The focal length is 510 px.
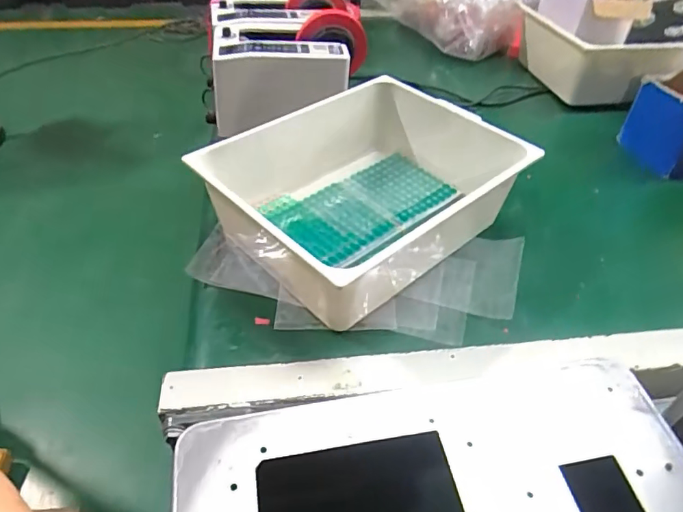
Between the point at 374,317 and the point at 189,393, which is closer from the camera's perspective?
the point at 189,393

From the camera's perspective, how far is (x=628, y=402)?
38.0 centimetres

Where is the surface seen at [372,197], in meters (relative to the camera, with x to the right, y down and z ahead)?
(0.045, -0.085, 0.741)

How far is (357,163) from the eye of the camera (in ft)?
2.612

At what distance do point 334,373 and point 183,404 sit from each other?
155mm

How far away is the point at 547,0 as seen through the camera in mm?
1051

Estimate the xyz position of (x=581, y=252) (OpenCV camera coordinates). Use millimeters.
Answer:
(319, -5, 675)

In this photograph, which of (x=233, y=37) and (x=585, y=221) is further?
(x=233, y=37)

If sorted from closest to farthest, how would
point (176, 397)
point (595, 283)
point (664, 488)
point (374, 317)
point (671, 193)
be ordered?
point (664, 488)
point (176, 397)
point (374, 317)
point (595, 283)
point (671, 193)

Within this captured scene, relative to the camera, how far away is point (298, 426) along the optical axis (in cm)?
35.7

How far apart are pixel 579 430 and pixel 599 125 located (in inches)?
28.44

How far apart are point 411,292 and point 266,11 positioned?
0.618 m

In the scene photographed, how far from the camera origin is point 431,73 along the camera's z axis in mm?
1144

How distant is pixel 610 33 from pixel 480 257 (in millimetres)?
611

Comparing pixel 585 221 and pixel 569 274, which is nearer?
pixel 569 274

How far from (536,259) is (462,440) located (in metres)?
0.356

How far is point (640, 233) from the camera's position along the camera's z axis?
73.1 cm

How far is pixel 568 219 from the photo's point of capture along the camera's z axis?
707 millimetres

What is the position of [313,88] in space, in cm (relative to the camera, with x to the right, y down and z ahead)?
(-4.6, -27.4, 83.1)

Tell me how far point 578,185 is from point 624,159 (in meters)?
0.151

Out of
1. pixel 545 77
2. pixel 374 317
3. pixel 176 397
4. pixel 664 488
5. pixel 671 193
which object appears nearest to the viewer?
pixel 664 488

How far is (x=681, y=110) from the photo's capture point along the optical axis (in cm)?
77.4

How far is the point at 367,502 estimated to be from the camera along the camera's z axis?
1.388ft
